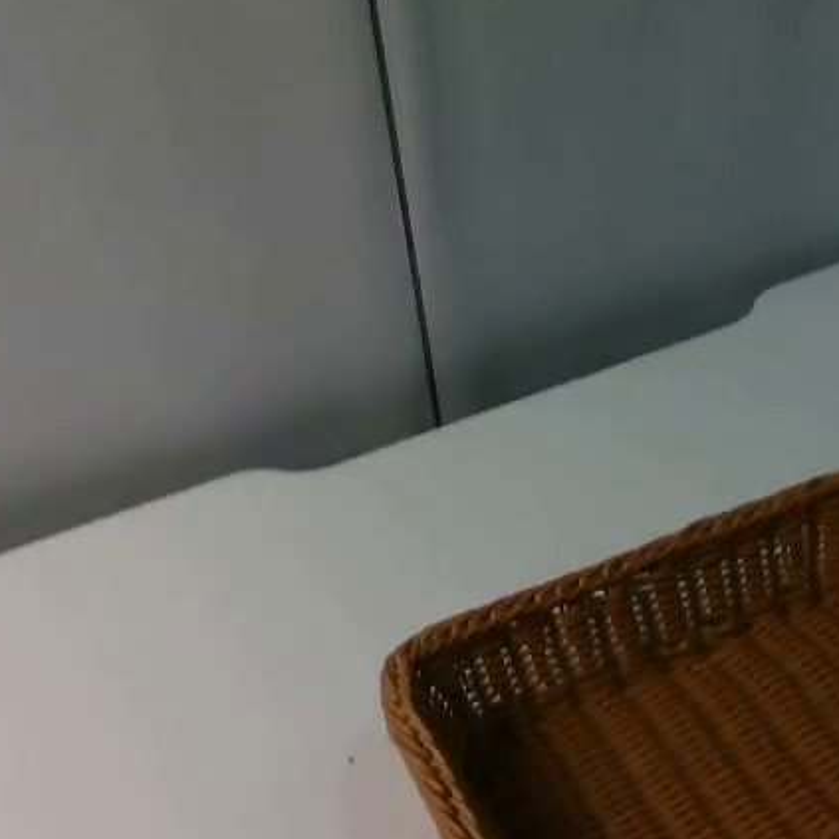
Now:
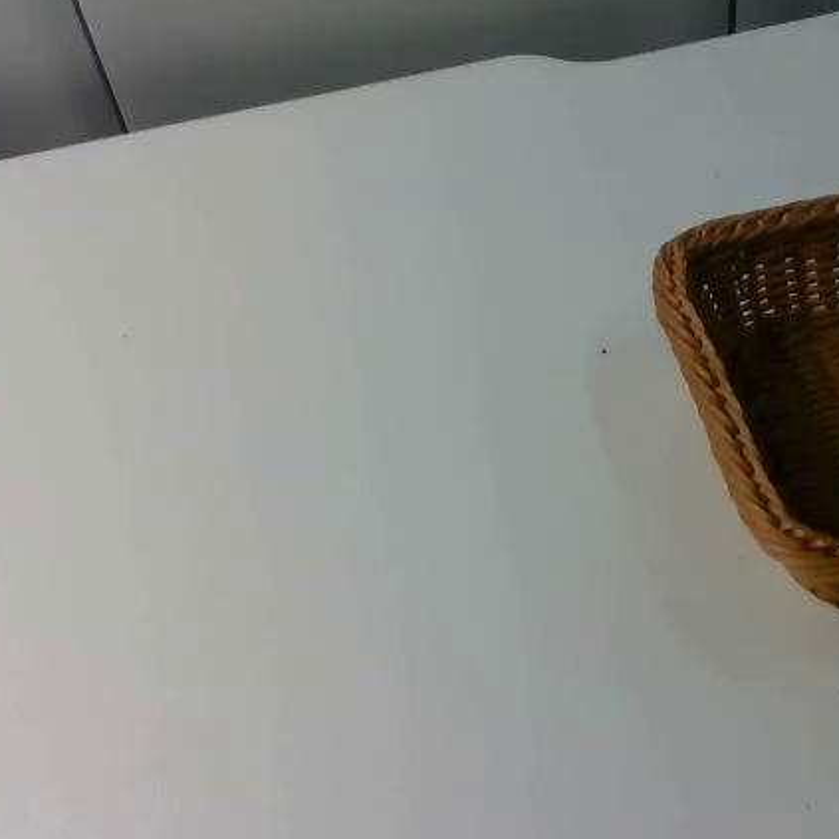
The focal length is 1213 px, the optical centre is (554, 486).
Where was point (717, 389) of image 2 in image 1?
[449, 800]
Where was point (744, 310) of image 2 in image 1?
[473, 702]
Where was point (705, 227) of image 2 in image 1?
[423, 634]
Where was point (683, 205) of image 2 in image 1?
[408, 599]
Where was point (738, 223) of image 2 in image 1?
[452, 626]
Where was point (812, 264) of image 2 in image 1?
[525, 650]
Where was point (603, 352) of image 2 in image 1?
[348, 761]
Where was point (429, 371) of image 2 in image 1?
[175, 814]
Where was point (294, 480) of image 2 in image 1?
out of view
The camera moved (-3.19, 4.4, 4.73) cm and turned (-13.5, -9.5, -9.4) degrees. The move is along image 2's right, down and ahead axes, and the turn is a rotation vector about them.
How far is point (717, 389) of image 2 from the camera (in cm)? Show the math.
In image 1: (449, 800)
Lens distortion: small
With the camera's turn undone = (449, 800) rotated by (13.5, 9.5, 9.4) degrees = (626, 503)
Shift in y = 503 - 389 = 114 px
Pixels from centre = 503 - 486 = 17 px
Depth = (focal length · move down - pixels from centre · move ahead) / shift = (1213 · 4.4 - 17 · 4.73) / 114 = (5337.2 - 80.41) / 114 = 5256.79 / 114 = 46.1 cm
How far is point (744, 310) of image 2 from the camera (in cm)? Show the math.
In image 1: (473, 702)
Lens distortion: small
With the camera's turn undone = (473, 702) rotated by (13.5, 9.5, 9.4) degrees = (664, 415)
Shift in y = 415 - 310 = 105 px
Pixels from centre = 415 - 486 = -71 px
Depth = (focal length · move down - pixels from centre · move ahead) / shift = (1213 · 4.4 - (-71) · 4.73) / 105 = (5337.2 - (-335.83)) / 105 = 5673.03 / 105 = 54.0 cm
